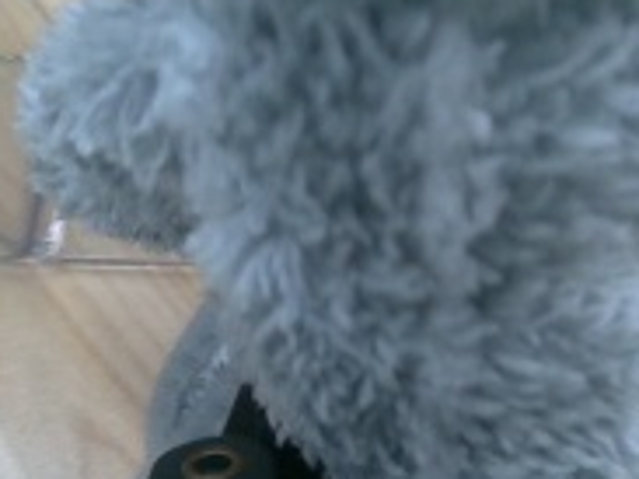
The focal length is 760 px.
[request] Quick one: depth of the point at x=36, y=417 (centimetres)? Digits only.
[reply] 14.3
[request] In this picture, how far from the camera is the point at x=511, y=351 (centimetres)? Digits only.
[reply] 6.3
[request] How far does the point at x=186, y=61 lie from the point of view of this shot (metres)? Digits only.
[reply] 0.068
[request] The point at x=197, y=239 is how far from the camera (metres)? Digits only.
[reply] 0.072
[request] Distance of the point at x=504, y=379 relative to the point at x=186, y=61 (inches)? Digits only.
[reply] 1.5
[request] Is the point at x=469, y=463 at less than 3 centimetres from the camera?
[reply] No
